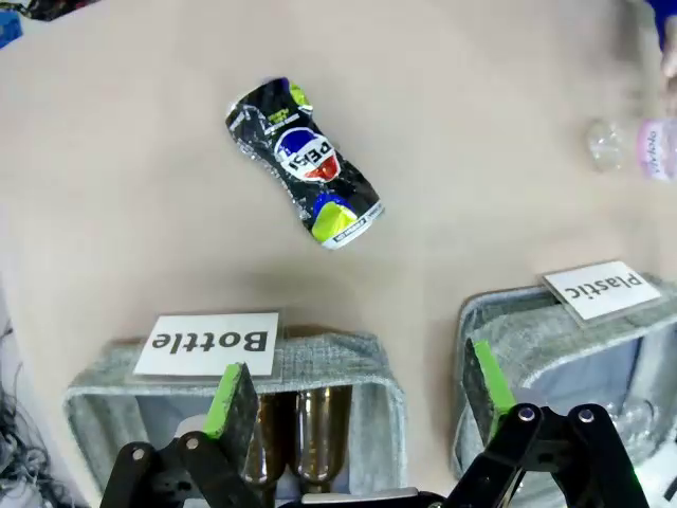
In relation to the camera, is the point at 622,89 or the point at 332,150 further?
the point at 622,89

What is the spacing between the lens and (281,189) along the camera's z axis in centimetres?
30.9

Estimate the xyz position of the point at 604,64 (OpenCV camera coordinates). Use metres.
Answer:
(0.293, -0.216, 0.310)

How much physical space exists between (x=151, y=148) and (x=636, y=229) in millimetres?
506

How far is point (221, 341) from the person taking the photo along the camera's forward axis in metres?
0.286

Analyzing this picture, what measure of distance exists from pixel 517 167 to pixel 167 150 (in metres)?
0.312

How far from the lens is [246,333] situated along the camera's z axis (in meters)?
0.296

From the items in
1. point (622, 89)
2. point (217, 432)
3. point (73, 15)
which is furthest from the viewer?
point (622, 89)

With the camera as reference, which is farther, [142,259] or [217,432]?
[142,259]

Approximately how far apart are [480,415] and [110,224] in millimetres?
323

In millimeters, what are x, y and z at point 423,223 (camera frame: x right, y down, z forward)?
(73, -31, 324)

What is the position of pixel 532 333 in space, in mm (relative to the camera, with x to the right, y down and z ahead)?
(149, 57, 266)

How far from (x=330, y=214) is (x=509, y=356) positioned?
0.170 metres

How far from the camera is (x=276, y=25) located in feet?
0.931

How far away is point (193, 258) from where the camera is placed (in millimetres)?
312

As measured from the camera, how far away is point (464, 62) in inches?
11.87

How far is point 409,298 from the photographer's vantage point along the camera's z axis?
334 mm

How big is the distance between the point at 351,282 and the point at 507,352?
141 millimetres

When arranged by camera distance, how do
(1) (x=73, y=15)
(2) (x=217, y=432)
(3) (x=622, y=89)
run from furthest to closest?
1. (3) (x=622, y=89)
2. (1) (x=73, y=15)
3. (2) (x=217, y=432)

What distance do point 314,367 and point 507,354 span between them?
0.146 metres

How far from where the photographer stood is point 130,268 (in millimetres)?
309

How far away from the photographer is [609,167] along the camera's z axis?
32.9cm

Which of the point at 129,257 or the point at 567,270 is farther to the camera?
the point at 567,270
